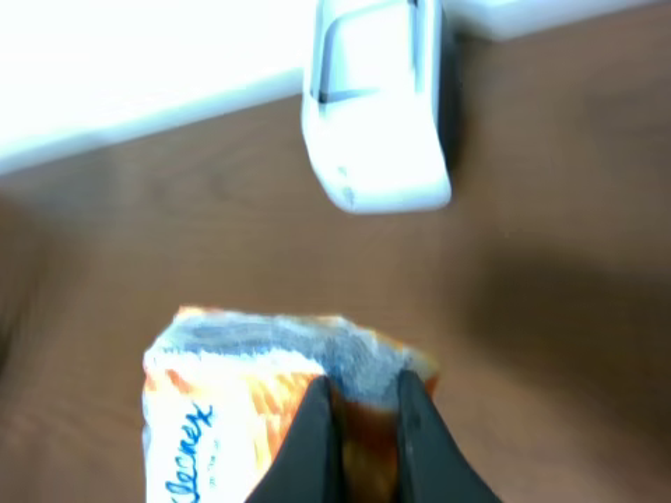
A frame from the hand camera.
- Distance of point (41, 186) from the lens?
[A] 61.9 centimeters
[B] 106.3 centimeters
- A
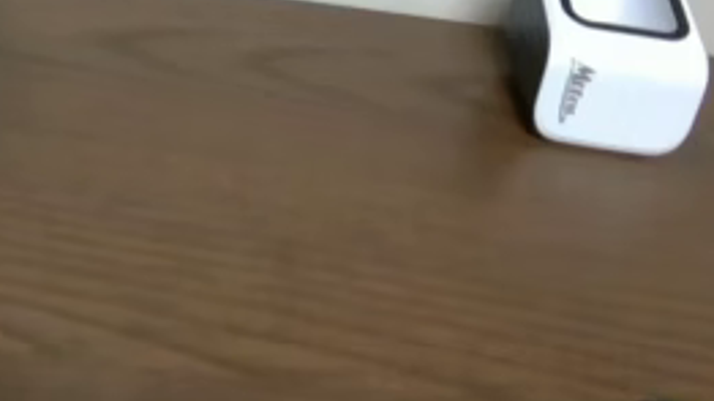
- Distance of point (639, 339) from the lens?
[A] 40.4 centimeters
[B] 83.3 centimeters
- A
